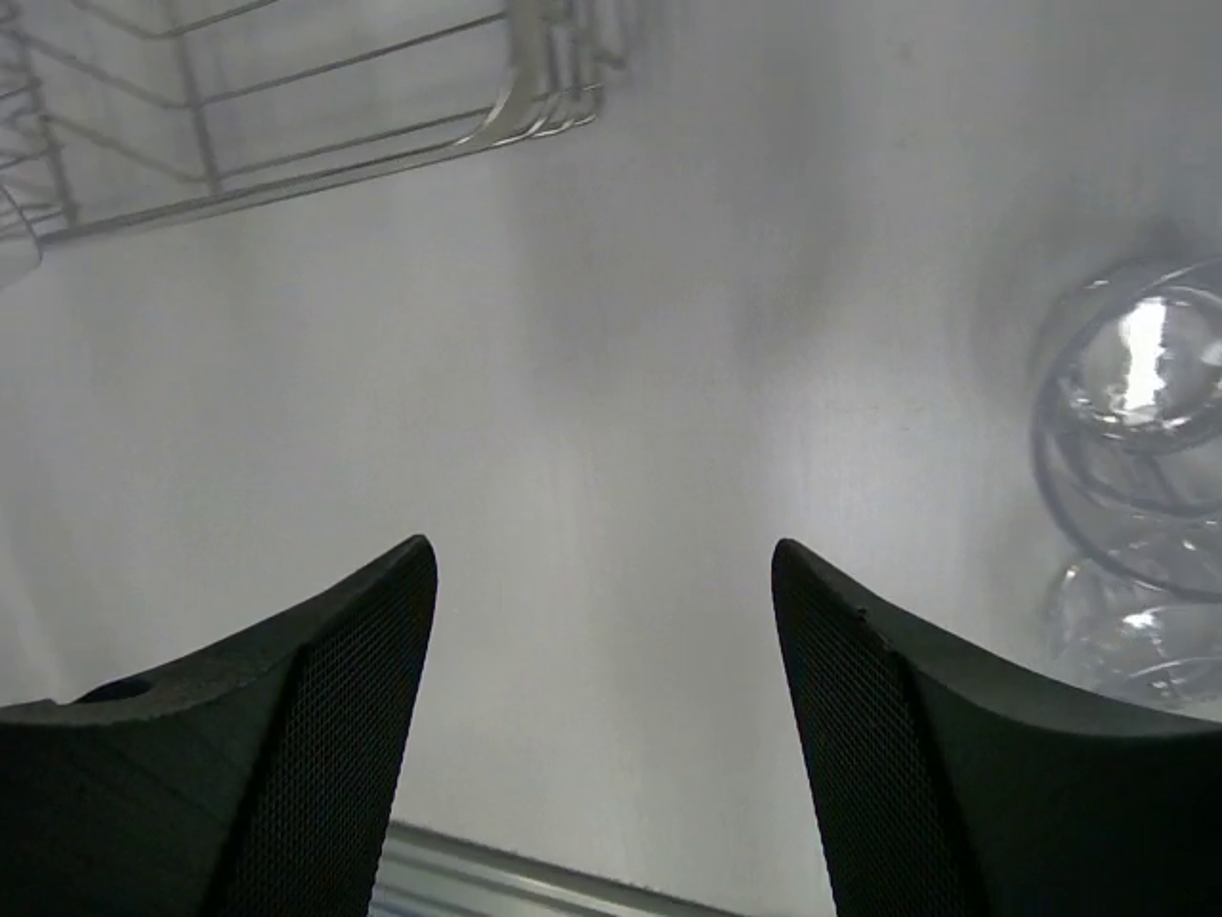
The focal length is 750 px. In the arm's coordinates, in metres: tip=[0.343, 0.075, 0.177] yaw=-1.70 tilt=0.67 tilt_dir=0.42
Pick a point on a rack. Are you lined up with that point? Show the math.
Rack: pixel (149, 113)
Where the gripper would land, going straight down: (764, 386)
Offset right in the picture ≈ -0.310 m
Offset up in the picture ≈ 0.109 m
Picture right, in the arm's axes = (cos(yaw), sin(yaw)) = (cos(-1.70), sin(-1.70)) = (-0.129, -0.992)
Picture up, in the arm's axes = (-sin(yaw), cos(yaw)) = (0.992, -0.129)
Move = offset right × picture right + offset up × picture up = -0.310 × (-0.129, -0.992) + 0.109 × (0.992, -0.129) = (0.148, 0.293) m
Target = tip + move = (0.343, 0.075) + (0.148, 0.293) = (0.491, 0.368) m
Distance to move = √(0.148² + 0.293²) = 0.328 m
Lined up (within 0.02 m)? 0.328 ≥ 0.02, so no
